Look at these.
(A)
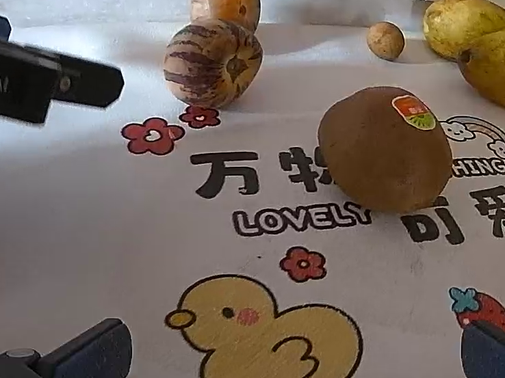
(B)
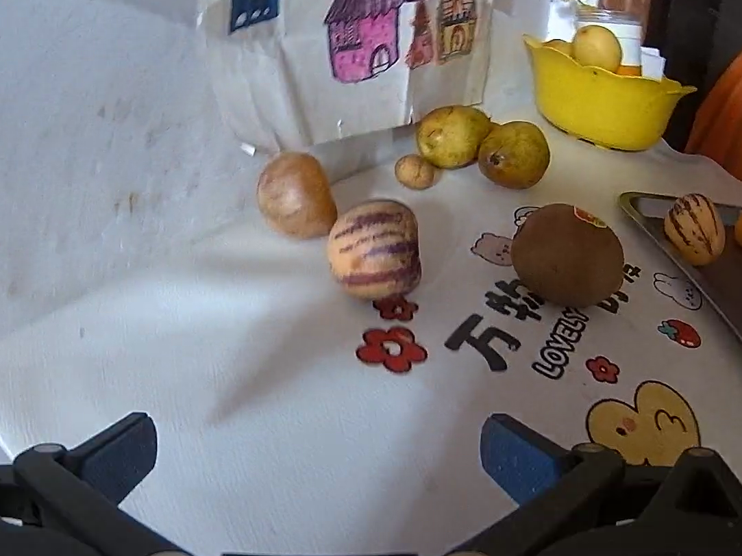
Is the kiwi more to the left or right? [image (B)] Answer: right
